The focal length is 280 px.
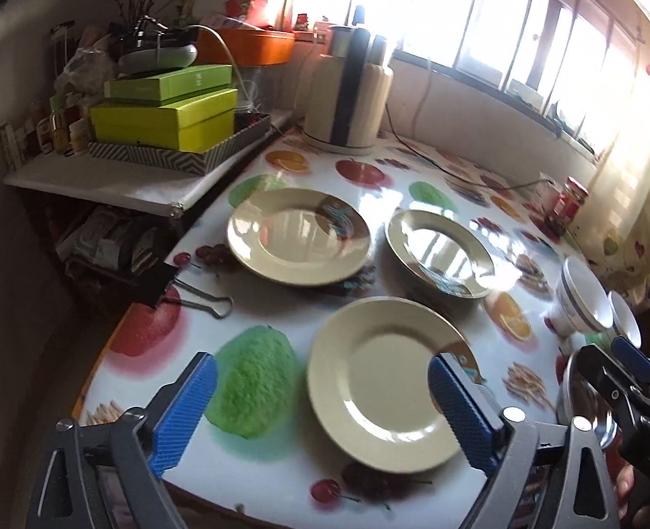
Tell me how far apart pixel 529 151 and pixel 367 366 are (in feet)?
2.488

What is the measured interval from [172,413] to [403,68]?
0.743 m

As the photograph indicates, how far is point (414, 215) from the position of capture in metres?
0.345

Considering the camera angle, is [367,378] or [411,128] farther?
[411,128]

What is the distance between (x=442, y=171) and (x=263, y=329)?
506 millimetres

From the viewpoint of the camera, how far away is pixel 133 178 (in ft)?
1.127

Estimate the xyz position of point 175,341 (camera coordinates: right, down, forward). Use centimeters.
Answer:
(-11.9, 6.0, 19.4)

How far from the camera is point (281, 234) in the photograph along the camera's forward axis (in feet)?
0.949

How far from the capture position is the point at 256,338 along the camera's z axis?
0.693ft

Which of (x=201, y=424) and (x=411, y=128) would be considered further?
(x=411, y=128)

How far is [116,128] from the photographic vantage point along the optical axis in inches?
13.63

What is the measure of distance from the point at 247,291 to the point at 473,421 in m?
0.211

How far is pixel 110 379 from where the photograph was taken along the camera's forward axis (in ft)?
0.511

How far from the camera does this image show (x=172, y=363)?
0.180m

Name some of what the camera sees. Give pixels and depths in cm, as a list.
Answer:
- binder clip (196, 297): 22.6 cm
- fruit-print table (277, 333): 21.7 cm

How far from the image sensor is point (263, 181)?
1.199ft

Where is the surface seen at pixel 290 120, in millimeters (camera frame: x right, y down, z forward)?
(-85, -365, 634)

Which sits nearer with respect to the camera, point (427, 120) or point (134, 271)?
point (134, 271)
